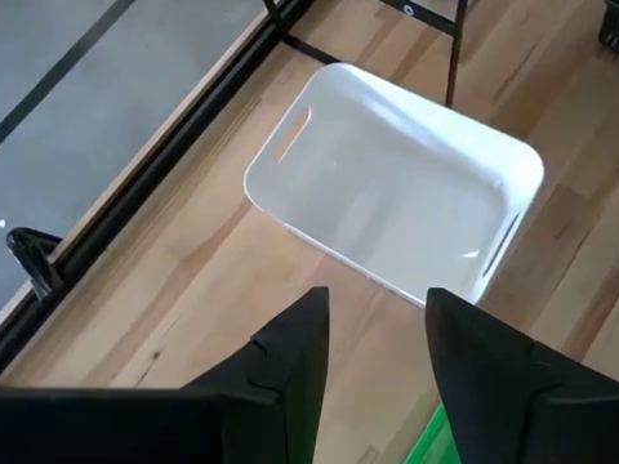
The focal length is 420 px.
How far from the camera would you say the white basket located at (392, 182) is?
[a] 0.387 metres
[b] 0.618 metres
[a] 0.387 metres
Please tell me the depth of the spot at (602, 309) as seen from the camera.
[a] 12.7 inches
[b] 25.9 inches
[a] 12.7 inches
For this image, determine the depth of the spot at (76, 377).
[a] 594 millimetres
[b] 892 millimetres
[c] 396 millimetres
[c] 396 millimetres
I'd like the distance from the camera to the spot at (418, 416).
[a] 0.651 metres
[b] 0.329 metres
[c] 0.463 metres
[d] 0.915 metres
[b] 0.329 metres
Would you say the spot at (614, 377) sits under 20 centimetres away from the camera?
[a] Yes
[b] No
[b] No
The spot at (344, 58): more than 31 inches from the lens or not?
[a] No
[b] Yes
[a] No
